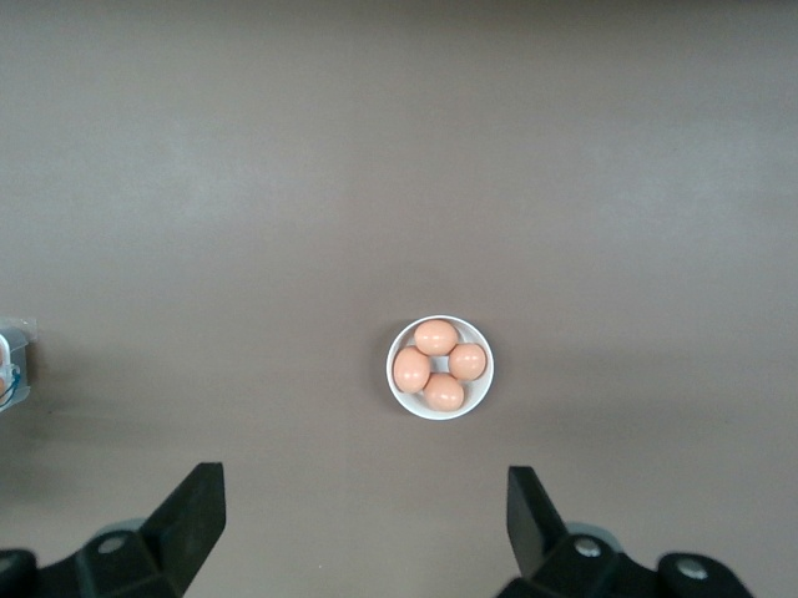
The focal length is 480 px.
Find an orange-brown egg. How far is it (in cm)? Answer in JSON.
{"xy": [444, 395], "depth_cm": 54.8}
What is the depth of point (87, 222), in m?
0.564
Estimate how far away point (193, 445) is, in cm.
60.1
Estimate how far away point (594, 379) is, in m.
0.591
